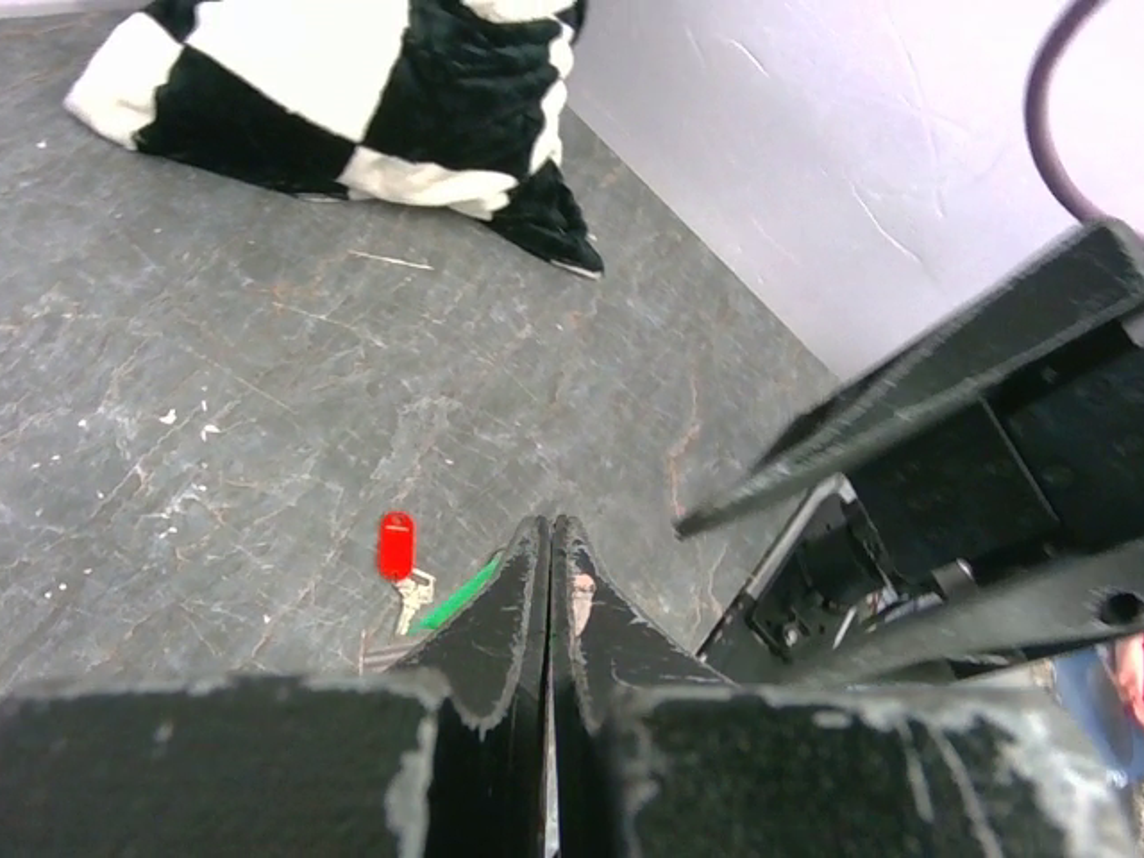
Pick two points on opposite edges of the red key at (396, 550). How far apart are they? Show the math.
Actual size ≈ 4.6 cm
Endpoints: (396, 512), (396, 581)
Size in pixels = 581 - 512 = 69 px
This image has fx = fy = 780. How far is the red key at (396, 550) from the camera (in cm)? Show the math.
Depth = focal length × actual size / size in pixels = 780 × 4.6 / 69 = 52.0 cm
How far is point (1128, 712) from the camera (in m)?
0.77
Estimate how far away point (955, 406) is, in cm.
18.6
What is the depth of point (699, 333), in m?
0.78
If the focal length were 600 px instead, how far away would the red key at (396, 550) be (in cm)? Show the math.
Depth = focal length × actual size / size in pixels = 600 × 4.6 / 69 = 40.0 cm
